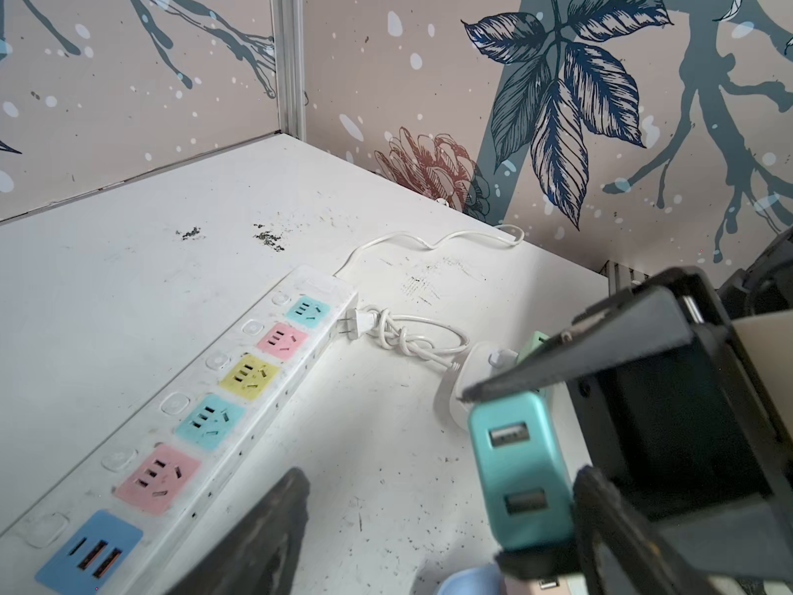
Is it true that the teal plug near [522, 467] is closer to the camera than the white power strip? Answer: yes
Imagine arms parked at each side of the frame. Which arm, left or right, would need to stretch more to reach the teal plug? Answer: left
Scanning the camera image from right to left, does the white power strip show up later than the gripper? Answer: yes
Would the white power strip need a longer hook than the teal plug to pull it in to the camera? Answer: yes
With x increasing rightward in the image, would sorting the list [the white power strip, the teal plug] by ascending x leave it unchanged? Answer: yes
